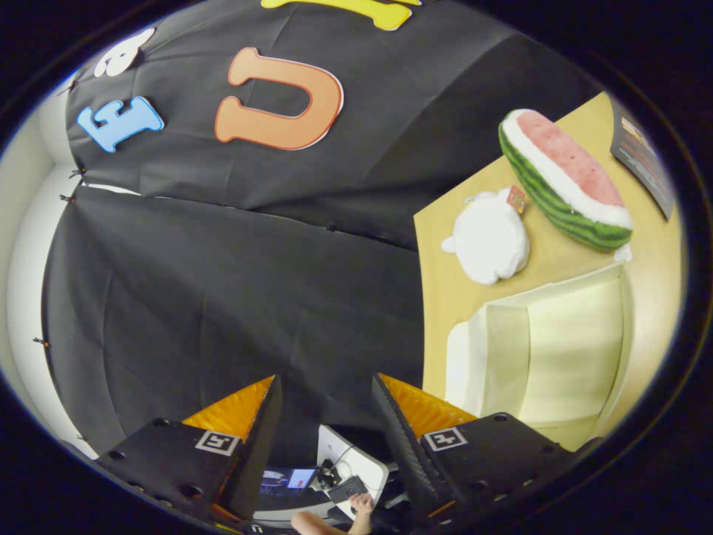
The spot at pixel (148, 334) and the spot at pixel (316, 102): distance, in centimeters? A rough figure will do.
Approx. 97 cm
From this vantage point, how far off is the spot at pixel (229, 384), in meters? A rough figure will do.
Approx. 0.64 m
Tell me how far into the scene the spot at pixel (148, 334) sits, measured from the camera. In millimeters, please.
Approx. 571 mm
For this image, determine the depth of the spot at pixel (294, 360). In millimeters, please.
Approx. 737 mm
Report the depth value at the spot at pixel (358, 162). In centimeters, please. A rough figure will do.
Approx. 58 cm
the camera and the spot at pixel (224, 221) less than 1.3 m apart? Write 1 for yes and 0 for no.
1
